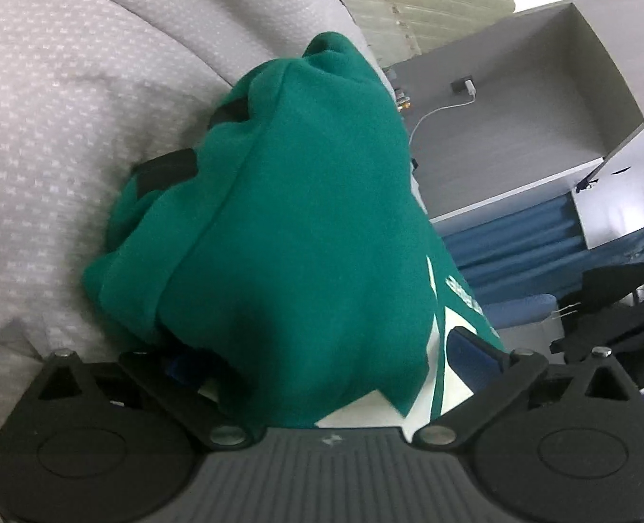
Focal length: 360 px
[request] Of the surface at column 485, row 295 and the grey open shelf at column 548, row 90, which lies nearer to the camera?
[reply] grey open shelf at column 548, row 90
[request] Of the grey bed cover at column 49, row 114 and the blue curtain at column 524, row 243, which lies nearer to the camera?
[reply] grey bed cover
[request] Of the surface at column 94, row 62 and the surface at column 459, row 76, which lies nearer to the camera?
[reply] surface at column 94, row 62
[request] Of the surface at column 385, row 4 and the surface at column 59, row 161, which lies nearer to the camera?
[reply] surface at column 59, row 161
